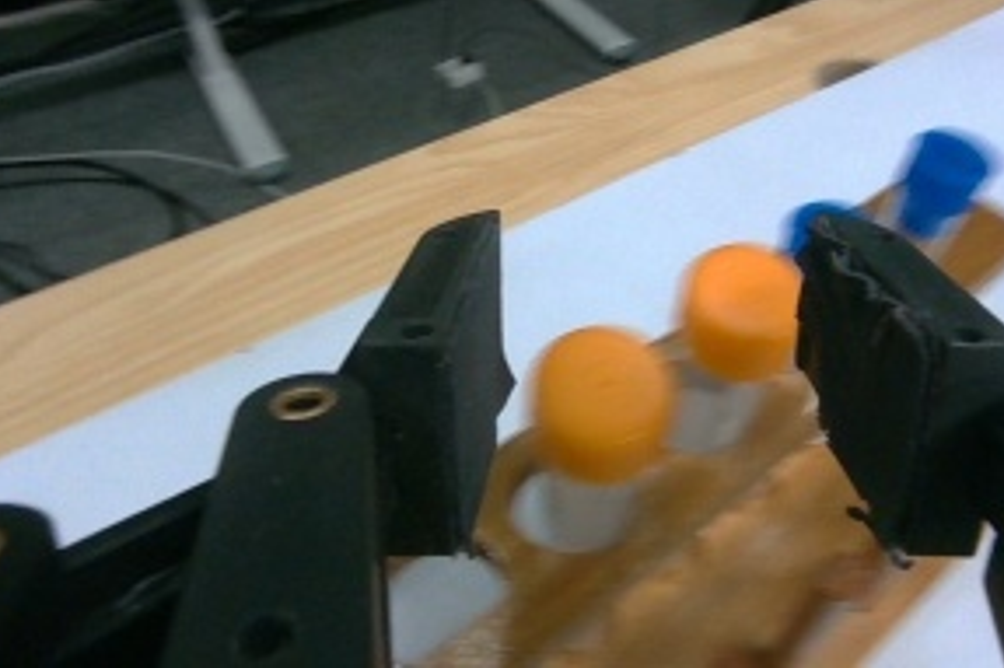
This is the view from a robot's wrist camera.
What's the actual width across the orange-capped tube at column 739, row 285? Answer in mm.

17 millimetres

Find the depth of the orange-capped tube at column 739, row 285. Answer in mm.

121 millimetres

